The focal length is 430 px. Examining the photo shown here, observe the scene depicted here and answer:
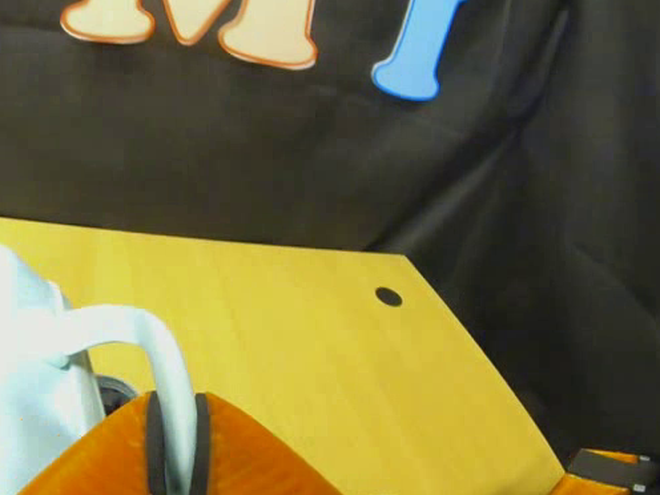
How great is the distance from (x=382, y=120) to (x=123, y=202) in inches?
17.67

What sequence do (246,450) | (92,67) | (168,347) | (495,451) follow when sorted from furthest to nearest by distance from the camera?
(495,451), (92,67), (168,347), (246,450)

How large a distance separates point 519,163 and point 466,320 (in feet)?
1.47

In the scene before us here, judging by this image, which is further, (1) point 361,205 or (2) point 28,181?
(1) point 361,205

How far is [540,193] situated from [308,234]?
1.845 ft

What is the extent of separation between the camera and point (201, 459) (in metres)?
0.10

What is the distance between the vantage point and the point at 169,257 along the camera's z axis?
598 mm

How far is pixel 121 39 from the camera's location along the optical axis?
16.71 inches

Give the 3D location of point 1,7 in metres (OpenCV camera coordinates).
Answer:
(-0.364, -0.337, 0.318)

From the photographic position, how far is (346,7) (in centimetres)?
53.8

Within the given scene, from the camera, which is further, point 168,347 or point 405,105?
point 405,105

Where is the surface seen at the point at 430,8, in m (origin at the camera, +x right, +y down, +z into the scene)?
(0.205, -0.432, 0.600)

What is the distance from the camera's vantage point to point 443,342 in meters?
0.70

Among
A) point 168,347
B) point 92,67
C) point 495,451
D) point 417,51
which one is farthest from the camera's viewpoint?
point 417,51

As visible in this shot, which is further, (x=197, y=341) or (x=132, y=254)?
(x=132, y=254)

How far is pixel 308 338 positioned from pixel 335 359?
0.05m

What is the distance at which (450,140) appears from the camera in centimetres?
78.5

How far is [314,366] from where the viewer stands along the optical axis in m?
0.54

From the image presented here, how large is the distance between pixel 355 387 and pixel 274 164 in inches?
15.43

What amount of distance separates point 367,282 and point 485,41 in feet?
1.83

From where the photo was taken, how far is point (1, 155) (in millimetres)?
442

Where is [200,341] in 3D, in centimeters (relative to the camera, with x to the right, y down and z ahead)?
(-15.2, 13.2, 49.2)

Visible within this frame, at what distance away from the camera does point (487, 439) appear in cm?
54.0
